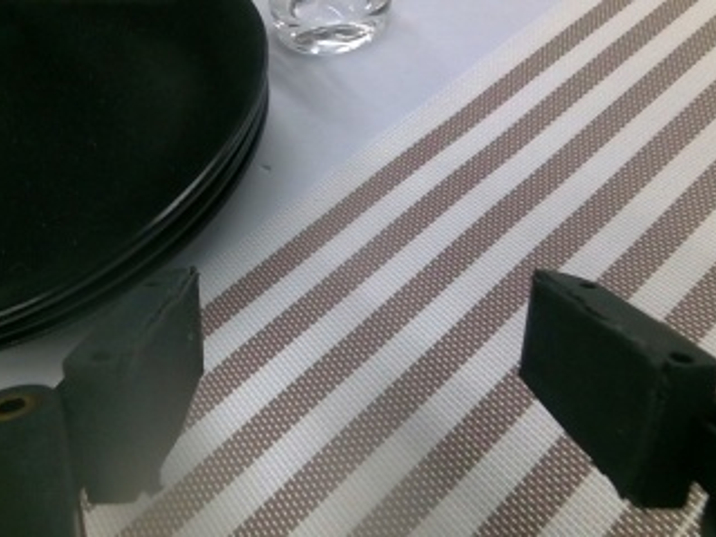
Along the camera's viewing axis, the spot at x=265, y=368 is 6.5 inches out.
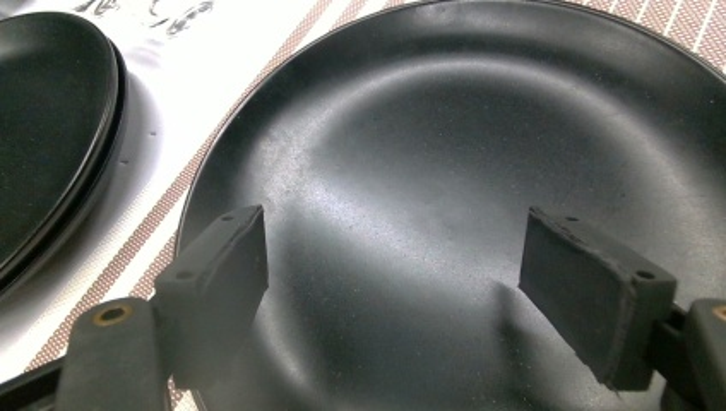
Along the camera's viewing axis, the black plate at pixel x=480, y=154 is 6.2 inches out.
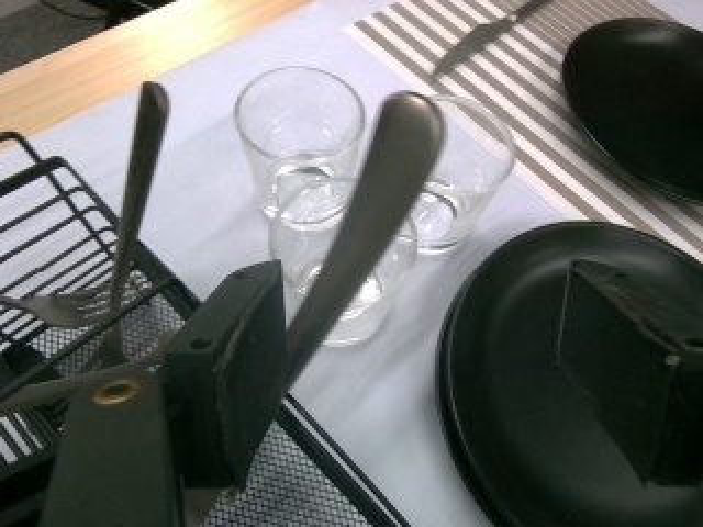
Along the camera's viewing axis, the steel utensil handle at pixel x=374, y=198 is 4.5 inches out.
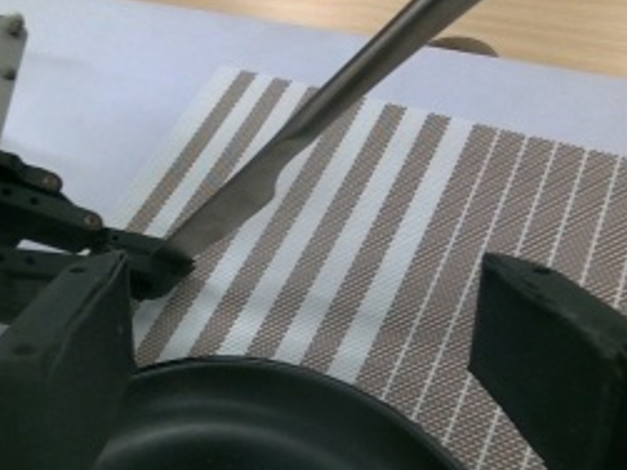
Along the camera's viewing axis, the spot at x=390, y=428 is 6.8 inches out.
